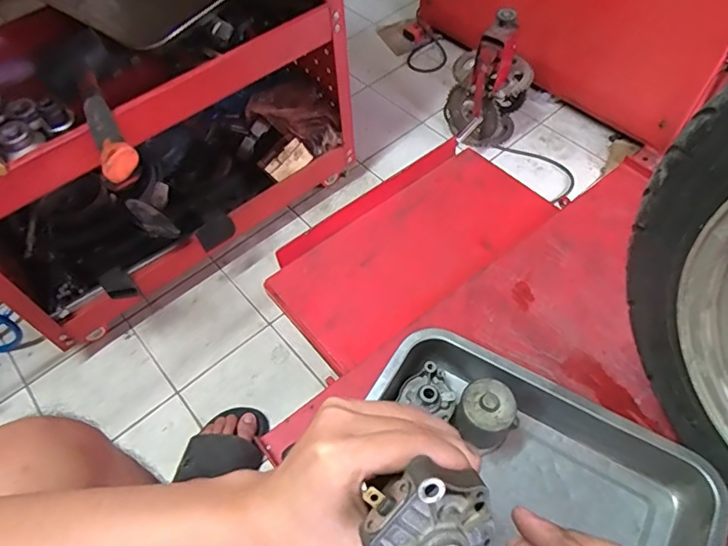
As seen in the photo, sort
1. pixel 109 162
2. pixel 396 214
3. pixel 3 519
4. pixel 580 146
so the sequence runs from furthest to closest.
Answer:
1. pixel 580 146
2. pixel 396 214
3. pixel 109 162
4. pixel 3 519

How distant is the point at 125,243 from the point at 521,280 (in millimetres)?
721

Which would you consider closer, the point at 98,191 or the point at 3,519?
the point at 3,519

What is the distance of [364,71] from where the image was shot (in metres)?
1.360

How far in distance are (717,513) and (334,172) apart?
85.7cm

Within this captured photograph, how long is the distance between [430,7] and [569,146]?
53.7 cm

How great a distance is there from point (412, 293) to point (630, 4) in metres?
0.937

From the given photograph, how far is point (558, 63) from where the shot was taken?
1.225 metres

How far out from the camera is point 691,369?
437 millimetres

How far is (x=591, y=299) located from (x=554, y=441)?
0.176 metres

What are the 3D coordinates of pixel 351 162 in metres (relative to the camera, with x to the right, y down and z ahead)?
(-0.026, -0.236, 1.098)

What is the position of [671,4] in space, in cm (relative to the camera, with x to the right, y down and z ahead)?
(62.5, -54.7, 104.7)

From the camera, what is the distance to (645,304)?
451 millimetres

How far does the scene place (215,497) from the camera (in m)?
0.303

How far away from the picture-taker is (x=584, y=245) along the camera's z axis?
62.7 cm

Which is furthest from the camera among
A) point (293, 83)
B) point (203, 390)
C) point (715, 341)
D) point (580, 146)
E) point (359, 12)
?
point (359, 12)

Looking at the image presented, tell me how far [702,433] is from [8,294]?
0.894 metres

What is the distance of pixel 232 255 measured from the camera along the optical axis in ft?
3.518

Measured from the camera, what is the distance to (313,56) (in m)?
0.995

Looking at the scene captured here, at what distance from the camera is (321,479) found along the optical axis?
0.852 feet

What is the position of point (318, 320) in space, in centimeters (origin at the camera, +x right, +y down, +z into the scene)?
(-5.4, 5.7, 61.5)
